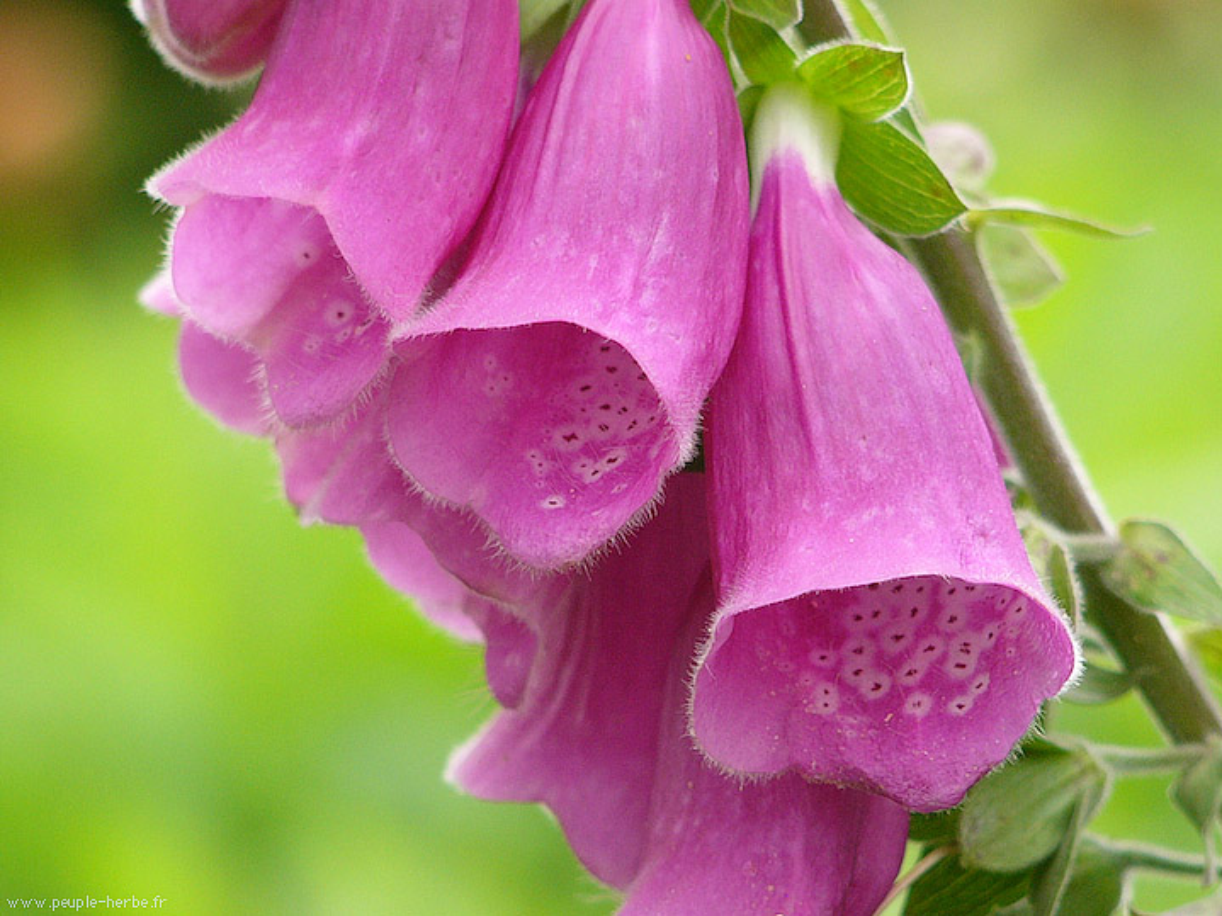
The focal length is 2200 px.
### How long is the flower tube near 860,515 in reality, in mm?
46 millimeters

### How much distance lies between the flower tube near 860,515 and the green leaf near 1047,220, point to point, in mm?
32 millimeters

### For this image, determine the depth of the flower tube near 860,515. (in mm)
134 millimeters

